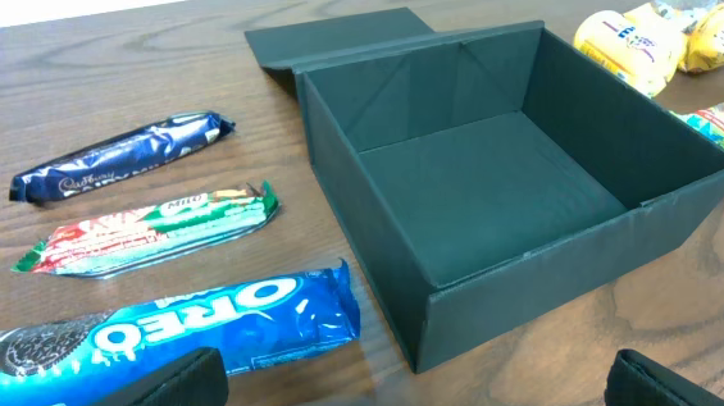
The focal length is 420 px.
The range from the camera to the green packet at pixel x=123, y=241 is 23.7cm.
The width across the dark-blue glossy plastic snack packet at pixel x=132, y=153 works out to 2.8cm.
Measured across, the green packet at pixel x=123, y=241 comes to 3.3cm.
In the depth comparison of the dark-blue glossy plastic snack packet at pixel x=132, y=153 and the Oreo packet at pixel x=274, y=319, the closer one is the Oreo packet.
